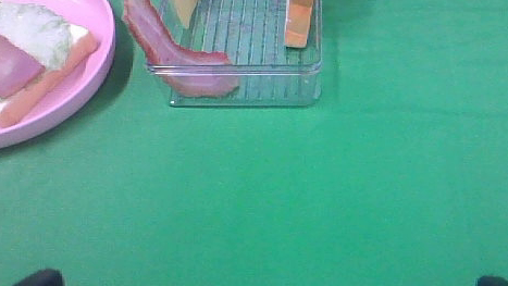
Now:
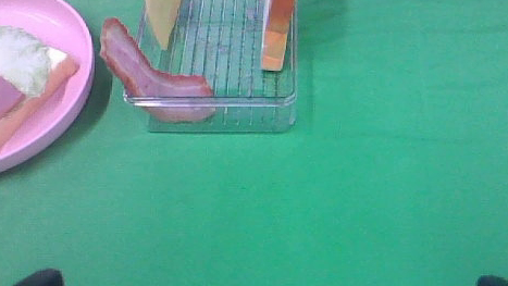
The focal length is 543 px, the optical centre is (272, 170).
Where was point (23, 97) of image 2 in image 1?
[43, 69]
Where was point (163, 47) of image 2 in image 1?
[185, 25]
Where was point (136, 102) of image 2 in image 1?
[157, 71]
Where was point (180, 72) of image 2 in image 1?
[201, 49]
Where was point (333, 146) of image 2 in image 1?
[359, 120]
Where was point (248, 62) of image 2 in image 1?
[271, 40]
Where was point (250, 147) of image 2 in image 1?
[273, 121]
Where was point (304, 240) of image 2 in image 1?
[328, 213]
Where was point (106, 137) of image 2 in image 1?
[125, 111]
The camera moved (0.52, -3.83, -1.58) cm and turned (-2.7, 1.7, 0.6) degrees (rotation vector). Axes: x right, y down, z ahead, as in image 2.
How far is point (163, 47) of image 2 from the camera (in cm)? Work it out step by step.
Match in image 1: (185, 25)
Lens distortion: small
Corrected for the turn = (185, 25) rotated by (2.7, -1.7, -0.6) degrees = (165, -3)
Parallax in y = -3 − 47 = -50 px
Pixels from centre = -3 − 170 = -173 px
Depth = (focal length × move down − pixels from centre × move ahead) / parallax = (543 × (-3.83) − (-173) × (-1.58)) / (-50) = (-2079.69 − 273.34) / (-50) = -2353.03 / (-50) = 47.1 cm
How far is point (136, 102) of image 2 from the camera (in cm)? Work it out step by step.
Match in image 1: (157, 71)
Lens distortion: small
Corrected for the turn = (157, 71) rotated by (2.7, -1.7, -0.6) degrees = (138, 45)
Parallax in y = 45 − 102 = -57 px
Pixels from centre = 45 − 170 = -125 px
Depth = (focal length × move down − pixels from centre × move ahead) / parallax = (543 × (-3.83) − (-125) × (-1.58)) / (-57) = (-2079.69 − 197.5) / (-57) = -2277.19 / (-57) = 40.0 cm
